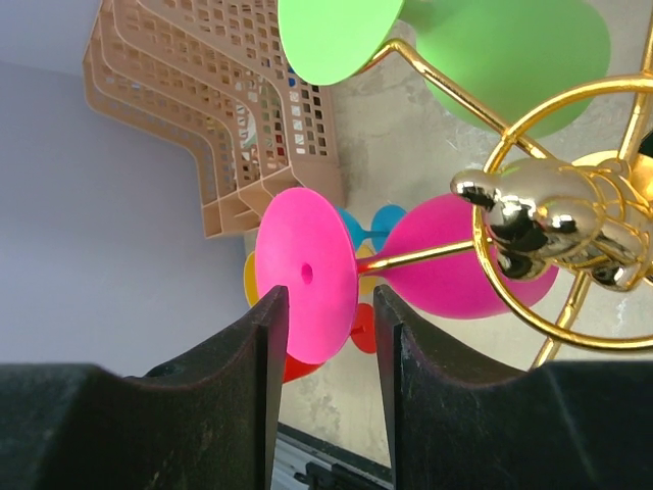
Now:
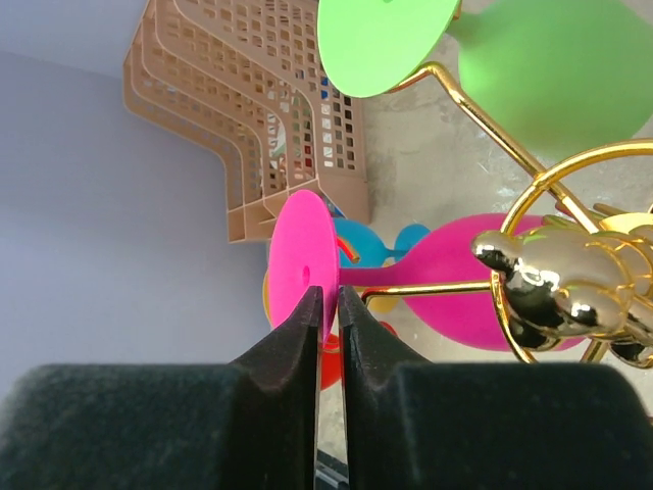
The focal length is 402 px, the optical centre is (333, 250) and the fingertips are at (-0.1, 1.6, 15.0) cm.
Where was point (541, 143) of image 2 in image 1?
[500, 110]
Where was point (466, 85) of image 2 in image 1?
[428, 59]
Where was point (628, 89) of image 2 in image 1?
[574, 54]
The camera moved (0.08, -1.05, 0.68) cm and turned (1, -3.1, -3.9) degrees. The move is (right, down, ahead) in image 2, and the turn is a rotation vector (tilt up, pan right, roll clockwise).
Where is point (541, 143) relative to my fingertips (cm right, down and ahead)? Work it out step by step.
Match in image 1: (500, 110)
Lens distortion: small
Corrected for the turn = (500, 110) rotated by (-1, 3.1, 3.9) degrees = (534, 127)
Disparity in y = 127 - 143 = -16 px
Pixels from centre = 127 - 250 = -123 px
Depth = (focal length × move down - pixels from centre × move ahead) / disparity = (402 × (-1.05) - (-123) × 0.68) / (-16) = (-422.1 - (-83.64)) / (-16) = -338.46 / (-16) = 21.2 cm
Right of the camera = (x - centre x) × depth / focal length = (541 - 333) × 21.2 / 402 = 11.0 cm
Down from the camera = (y - centre y) × depth / focal length = (143 - 250) × 21.2 / 402 = -5.6 cm
From the fingertips = (right, down, depth) - fingertips = (11.0, -5.6, 21.2) - (-0.1, 1.6, 15.0) = (11.1, -7.2, 6.2) cm
Between the fingers? no
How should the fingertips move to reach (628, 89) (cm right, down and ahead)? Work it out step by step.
Match in image 1: (574, 54)
Lens distortion: small
Corrected for the turn = (574, 54) rotated by (-1, 3.1, 3.9) degrees = (616, 74)
Disparity in y = 74 - 89 = -15 px
Pixels from centre = 74 - 250 = -176 px
Depth = (focal length × move down - pixels from centre × move ahead) / disparity = (402 × (-1.05) - (-176) × 0.68) / (-15) = (-422.1 - (-119.68)) / (-15) = -302.42 / (-15) = 20.2 cm
Right of the camera ≈ 15.1 cm
Down from the camera ≈ -8.2 cm
From the fingertips = (right, down, depth) - fingertips = (15.1, -8.2, 20.2) - (-0.1, 1.6, 15.0) = (15.2, -9.8, 5.2) cm
Between the fingers? no
